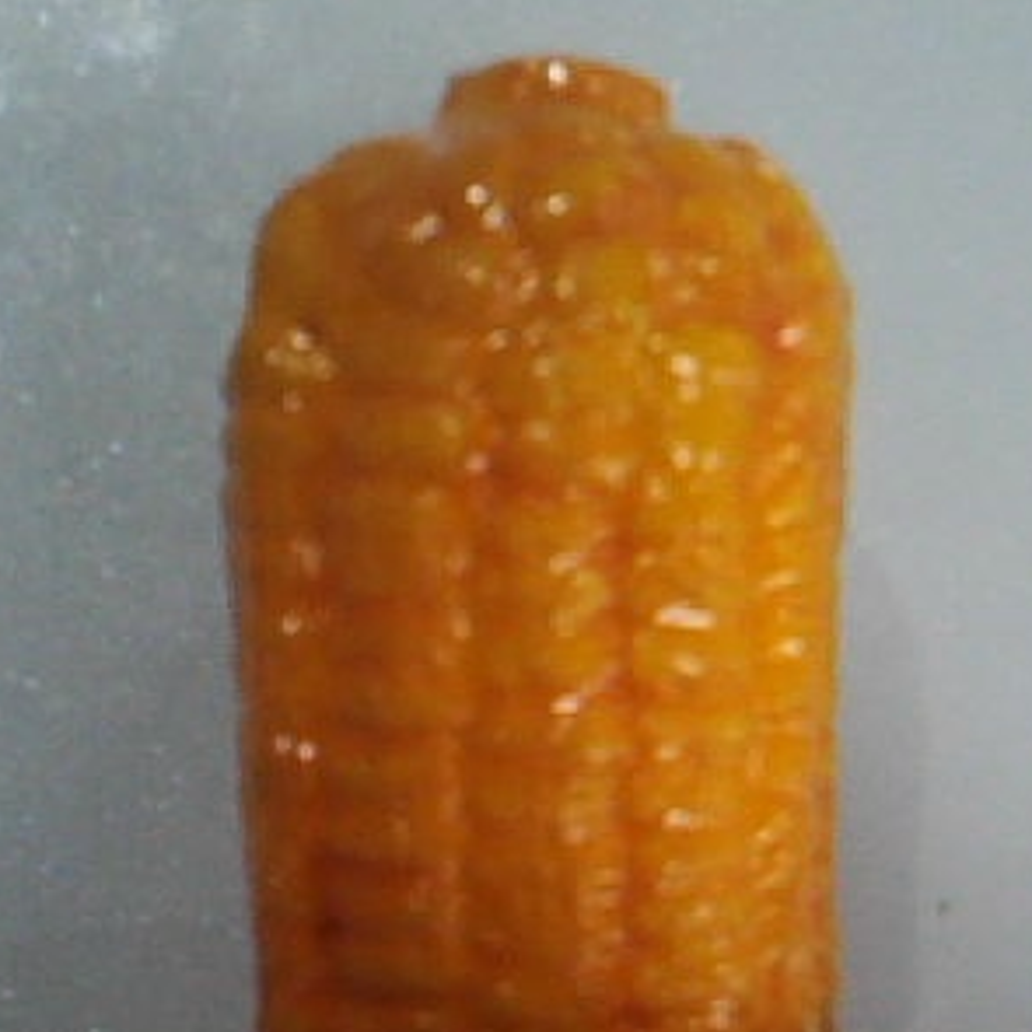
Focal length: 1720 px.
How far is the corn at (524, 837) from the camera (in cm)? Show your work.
Real size ≈ 3.6 cm
Opposite edges: (250, 837), (830, 837)
Size in the image = 830 - 250 = 580 px
Distance = focal length · real size / size in the image = 1720 · 3.6 / 580 = 10.7 cm
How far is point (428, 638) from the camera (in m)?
0.100
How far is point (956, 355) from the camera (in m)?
0.152
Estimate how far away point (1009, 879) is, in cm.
14.9
